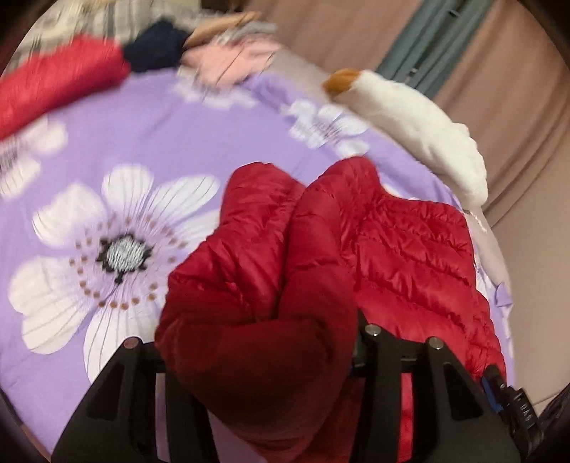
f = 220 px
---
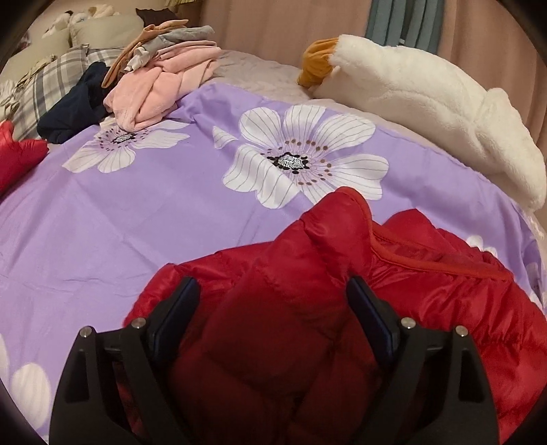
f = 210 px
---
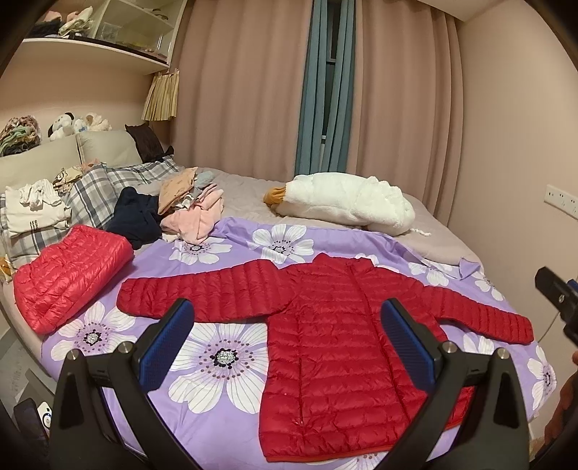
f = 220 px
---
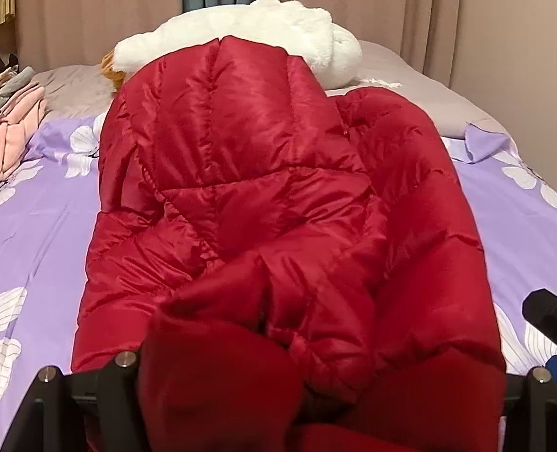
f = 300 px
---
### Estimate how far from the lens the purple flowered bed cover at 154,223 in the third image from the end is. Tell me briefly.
It's roughly 15.6 centimeters from the lens.

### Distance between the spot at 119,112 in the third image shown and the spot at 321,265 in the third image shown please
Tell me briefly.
Estimated: 166.1 centimeters.

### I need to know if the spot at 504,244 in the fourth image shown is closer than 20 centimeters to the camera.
No.

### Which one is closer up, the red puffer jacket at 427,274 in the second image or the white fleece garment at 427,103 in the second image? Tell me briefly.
The red puffer jacket is nearer the lens.

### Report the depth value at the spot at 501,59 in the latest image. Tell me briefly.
About 80.6 centimeters.

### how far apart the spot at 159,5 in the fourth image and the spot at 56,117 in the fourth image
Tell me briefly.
About 80.6 centimeters.

